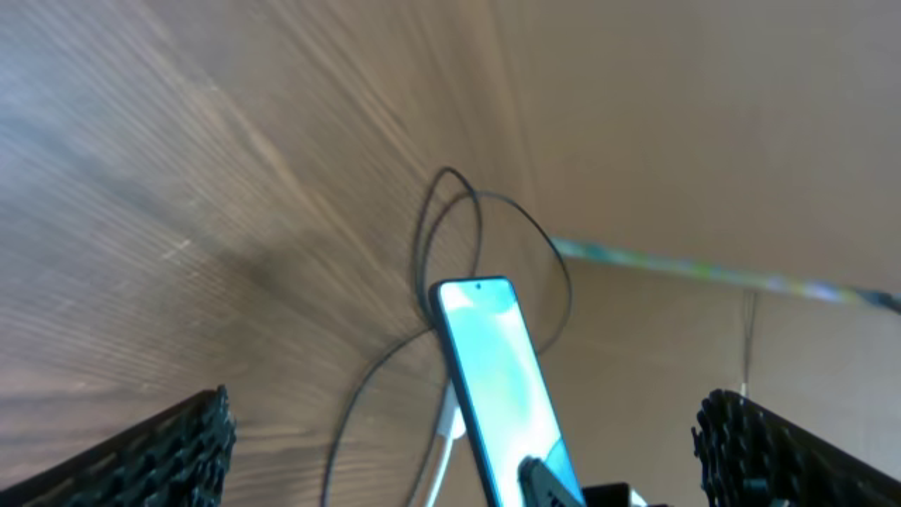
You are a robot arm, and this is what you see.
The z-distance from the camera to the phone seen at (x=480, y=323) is 9.8 inches.
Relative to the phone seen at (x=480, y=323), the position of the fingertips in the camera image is lower.
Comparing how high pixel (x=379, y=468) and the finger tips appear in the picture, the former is lower.
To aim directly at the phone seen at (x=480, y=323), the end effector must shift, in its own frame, down.
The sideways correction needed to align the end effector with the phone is 0.6 inches right.
